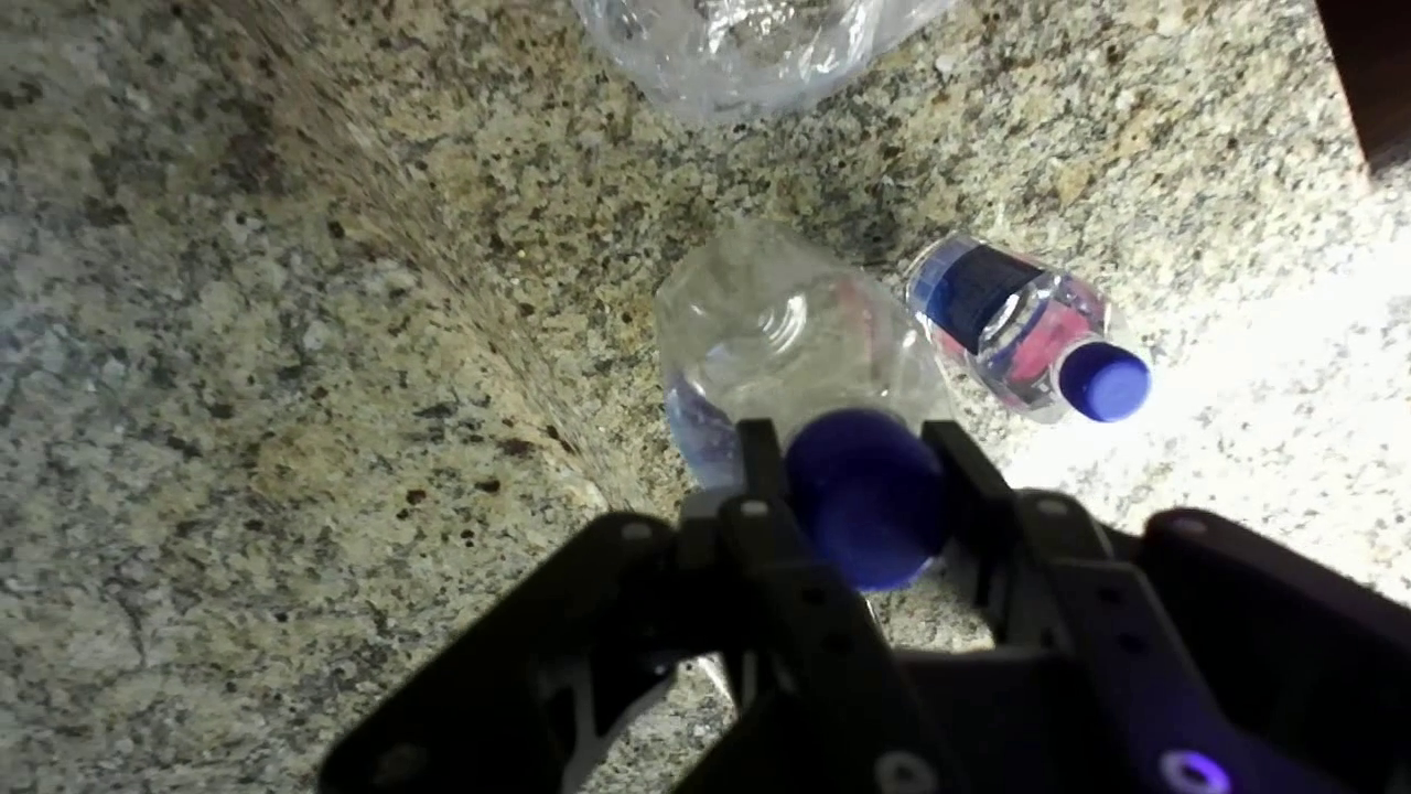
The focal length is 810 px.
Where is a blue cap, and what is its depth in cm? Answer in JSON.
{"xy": [860, 467], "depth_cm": 15.0}
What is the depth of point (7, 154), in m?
0.32
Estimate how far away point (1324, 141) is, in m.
0.47
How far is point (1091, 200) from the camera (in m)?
0.47
